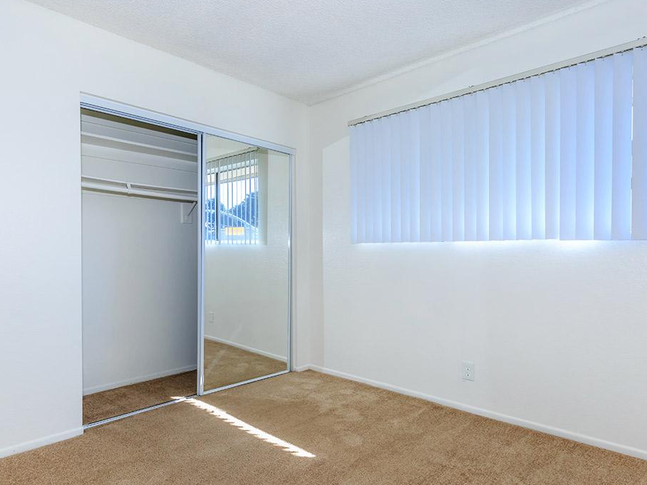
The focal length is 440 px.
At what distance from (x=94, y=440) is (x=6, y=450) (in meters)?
0.45

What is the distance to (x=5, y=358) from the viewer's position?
2.40m

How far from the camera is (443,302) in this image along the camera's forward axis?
11.1 feet

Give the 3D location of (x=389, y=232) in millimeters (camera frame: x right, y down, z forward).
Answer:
(538, -80, 3701)

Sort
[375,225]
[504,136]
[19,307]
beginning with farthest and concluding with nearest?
1. [375,225]
2. [504,136]
3. [19,307]

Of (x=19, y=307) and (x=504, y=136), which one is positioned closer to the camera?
(x=19, y=307)

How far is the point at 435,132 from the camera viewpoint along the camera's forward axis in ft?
11.2

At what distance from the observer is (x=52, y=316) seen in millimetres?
2603

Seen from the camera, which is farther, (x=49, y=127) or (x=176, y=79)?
(x=176, y=79)

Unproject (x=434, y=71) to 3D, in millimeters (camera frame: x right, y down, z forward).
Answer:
(840, -1302, 3477)

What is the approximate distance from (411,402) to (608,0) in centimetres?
288

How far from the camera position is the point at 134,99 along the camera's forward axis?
304 centimetres

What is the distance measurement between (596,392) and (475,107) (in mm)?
1993

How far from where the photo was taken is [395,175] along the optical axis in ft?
12.1

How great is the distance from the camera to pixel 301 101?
4.36 m

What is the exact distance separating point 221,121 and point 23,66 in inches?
56.1

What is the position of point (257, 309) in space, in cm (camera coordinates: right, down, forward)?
(-59, 60, 393)

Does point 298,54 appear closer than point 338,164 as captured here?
Yes

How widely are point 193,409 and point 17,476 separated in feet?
3.90

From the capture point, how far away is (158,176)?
3876 millimetres

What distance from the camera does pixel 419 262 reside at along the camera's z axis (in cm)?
354

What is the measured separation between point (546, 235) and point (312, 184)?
222 centimetres

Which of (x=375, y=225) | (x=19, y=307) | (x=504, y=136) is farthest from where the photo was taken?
(x=375, y=225)
